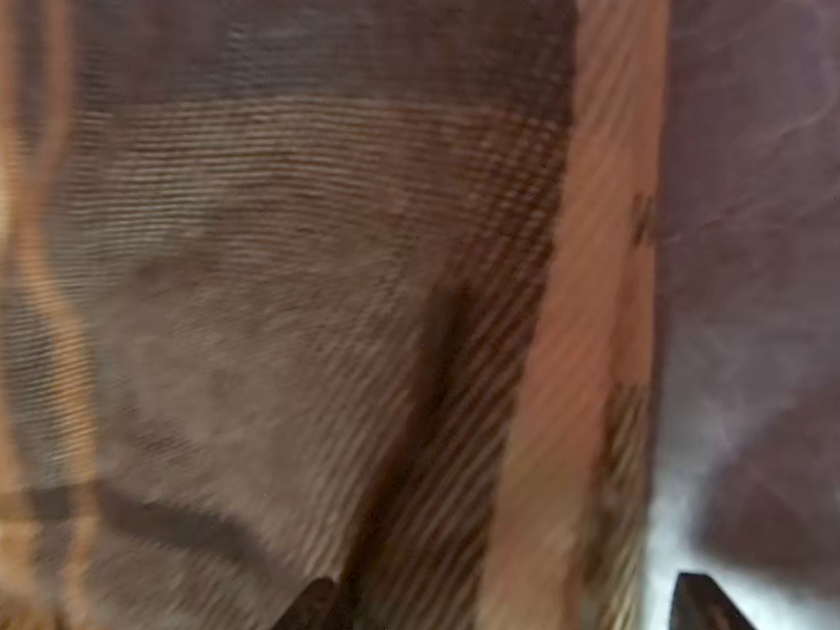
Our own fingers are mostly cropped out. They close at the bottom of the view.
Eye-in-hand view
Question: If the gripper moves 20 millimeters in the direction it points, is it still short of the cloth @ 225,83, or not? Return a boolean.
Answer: True

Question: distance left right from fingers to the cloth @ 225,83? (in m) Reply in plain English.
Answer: The lateral move that lines the hand up with the cloth @ 225,83 is 0.049 meters to the left.

